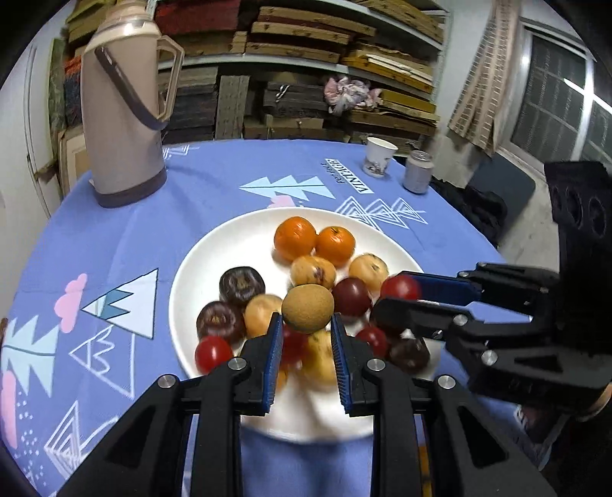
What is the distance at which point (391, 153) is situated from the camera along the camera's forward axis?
0.47m

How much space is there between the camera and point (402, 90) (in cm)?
121.9

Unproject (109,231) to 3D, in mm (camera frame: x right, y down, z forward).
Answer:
(-302, -44, 264)

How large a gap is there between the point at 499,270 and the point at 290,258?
0.20m

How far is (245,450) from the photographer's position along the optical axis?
129 millimetres

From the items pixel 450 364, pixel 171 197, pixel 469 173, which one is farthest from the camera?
pixel 469 173

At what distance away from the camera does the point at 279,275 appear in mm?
250

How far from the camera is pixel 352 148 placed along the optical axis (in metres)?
0.66

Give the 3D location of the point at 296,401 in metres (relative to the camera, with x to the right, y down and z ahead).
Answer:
(-0.008, 0.110, 0.159)

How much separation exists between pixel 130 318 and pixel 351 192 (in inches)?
16.25

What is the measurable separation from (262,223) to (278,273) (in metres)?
0.07

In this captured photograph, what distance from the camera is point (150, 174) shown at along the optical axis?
0.33 meters

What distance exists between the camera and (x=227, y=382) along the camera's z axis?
0.07 metres

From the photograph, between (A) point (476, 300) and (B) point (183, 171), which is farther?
(B) point (183, 171)

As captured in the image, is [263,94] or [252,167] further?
[263,94]

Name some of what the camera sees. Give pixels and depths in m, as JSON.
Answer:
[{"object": "white plate", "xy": [214, 249], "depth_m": 0.236}]

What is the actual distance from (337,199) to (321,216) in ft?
0.41

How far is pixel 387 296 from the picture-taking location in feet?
0.42
